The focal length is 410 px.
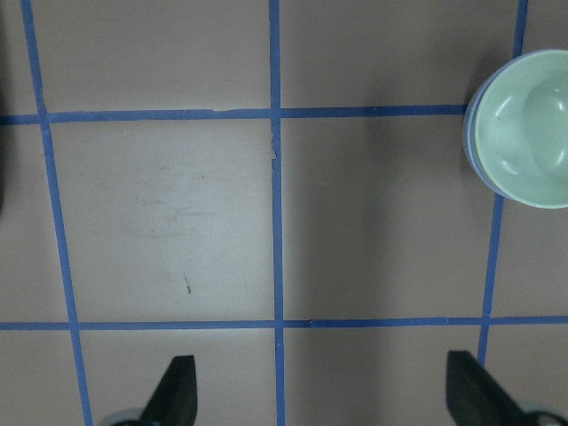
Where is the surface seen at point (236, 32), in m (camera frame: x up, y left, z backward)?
(0.180, 0.049, -0.406)

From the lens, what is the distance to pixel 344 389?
1.651 ft

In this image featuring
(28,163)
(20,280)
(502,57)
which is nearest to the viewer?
(502,57)

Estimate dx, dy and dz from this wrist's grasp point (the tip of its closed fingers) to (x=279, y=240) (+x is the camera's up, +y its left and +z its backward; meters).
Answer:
(0.029, 0.021, -0.297)

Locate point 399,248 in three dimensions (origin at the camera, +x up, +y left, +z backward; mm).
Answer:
(-38, -126, -459)

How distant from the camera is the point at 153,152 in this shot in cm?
43.4

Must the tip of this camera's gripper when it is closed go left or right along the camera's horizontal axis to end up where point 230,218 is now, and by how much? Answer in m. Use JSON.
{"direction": "left", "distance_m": 0.074}

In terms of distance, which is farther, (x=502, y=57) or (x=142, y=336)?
(x=142, y=336)

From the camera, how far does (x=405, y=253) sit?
0.460 m

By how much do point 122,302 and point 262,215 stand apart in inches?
7.63

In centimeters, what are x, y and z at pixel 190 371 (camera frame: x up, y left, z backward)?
(-5.2, 3.2, -13.7)

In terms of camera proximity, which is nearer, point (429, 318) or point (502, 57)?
point (502, 57)

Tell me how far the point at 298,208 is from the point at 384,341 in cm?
19.1

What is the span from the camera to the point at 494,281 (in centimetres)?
46.7

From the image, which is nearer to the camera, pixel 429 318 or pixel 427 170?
pixel 427 170

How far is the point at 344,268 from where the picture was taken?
0.465 m

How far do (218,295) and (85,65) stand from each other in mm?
280

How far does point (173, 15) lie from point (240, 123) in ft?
0.397

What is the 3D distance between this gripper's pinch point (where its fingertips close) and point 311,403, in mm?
391

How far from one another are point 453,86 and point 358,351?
1.030ft

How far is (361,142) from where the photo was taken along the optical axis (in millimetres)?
431

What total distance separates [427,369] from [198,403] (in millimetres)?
283

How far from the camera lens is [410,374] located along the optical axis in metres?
0.497

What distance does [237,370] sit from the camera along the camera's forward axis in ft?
1.635

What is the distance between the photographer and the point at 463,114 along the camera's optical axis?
1.393 ft

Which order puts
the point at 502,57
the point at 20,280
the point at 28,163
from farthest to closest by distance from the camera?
the point at 20,280 > the point at 28,163 > the point at 502,57

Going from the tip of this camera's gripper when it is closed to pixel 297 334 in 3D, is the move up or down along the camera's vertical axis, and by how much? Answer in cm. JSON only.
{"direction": "down", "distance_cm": 8.4}
